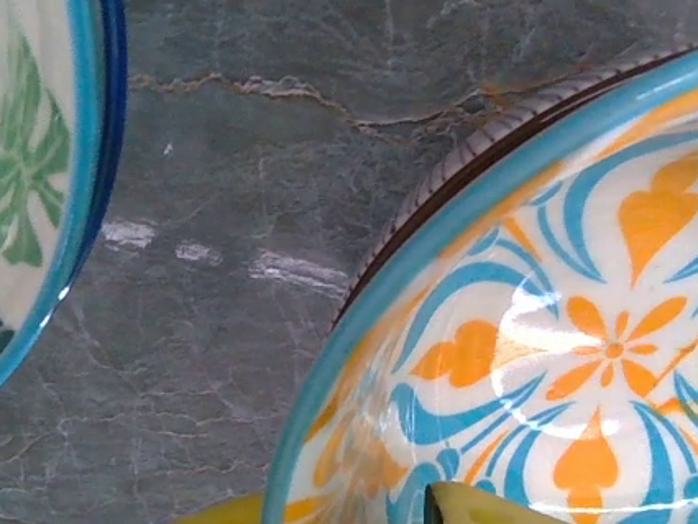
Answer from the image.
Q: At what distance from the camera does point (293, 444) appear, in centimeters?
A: 6.9 cm
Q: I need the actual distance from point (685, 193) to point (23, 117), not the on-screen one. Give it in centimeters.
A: 9.9 cm
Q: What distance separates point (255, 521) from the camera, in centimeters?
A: 7.8 cm
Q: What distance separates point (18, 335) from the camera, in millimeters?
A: 72 mm
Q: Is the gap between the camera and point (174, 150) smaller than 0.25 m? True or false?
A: True
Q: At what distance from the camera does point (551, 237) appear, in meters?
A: 0.111 m
